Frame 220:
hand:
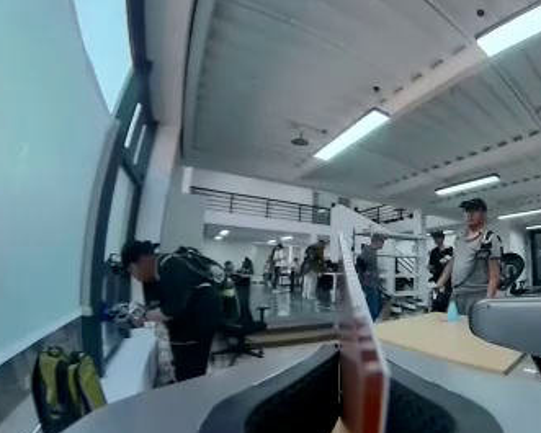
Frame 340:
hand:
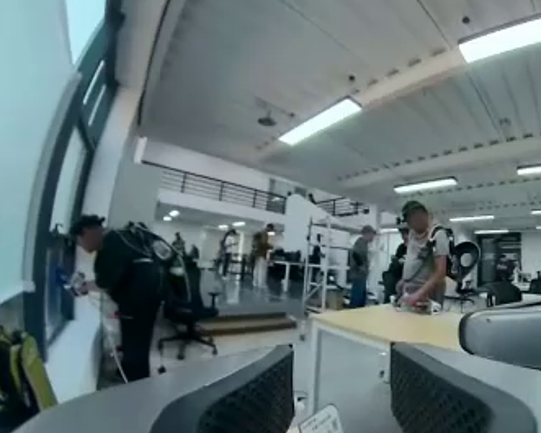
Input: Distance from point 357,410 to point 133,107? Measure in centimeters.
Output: 332 centimeters.
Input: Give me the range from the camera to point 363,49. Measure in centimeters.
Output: 174 centimeters.
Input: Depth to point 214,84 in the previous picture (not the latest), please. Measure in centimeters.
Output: 238 centimeters.
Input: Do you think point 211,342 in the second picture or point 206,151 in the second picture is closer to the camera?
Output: Point 211,342 in the second picture.
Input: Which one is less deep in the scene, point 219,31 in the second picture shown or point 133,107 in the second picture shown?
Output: Point 219,31 in the second picture shown.
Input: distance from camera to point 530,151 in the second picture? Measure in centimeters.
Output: 198 centimeters.
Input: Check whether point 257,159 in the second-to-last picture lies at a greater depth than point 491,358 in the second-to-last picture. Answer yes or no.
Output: Yes.
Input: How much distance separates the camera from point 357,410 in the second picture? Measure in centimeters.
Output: 144 centimeters.
